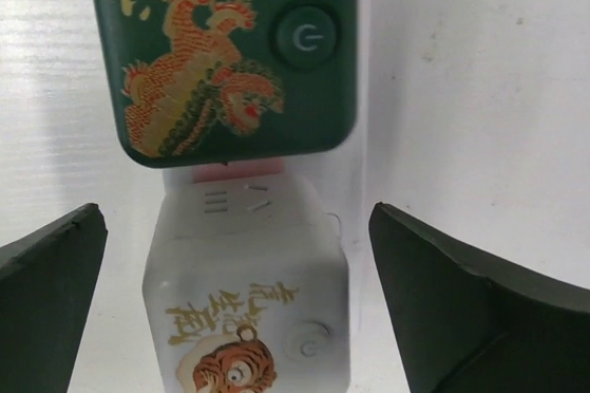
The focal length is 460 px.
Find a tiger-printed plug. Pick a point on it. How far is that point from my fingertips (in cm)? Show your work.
Where the fingertips would meet: at (238, 215), depth ~ 14.9 cm
Tiger-printed plug: at (246, 266), depth ~ 11.6 cm
Ahead = object depth - fingertip depth = 11.6 - 14.9 = -3.3 cm
Right of the fingertips ~ 0.2 cm
Down from the fingertips ~ 0.9 cm
Distance = sqrt(ahead**2 + right**2 + down**2) = sqrt((-3.3)**2 + 0.2**2 + 0.9**2) = 3.4 cm
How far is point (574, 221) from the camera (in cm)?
22.3
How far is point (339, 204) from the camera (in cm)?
21.2
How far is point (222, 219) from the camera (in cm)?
13.2
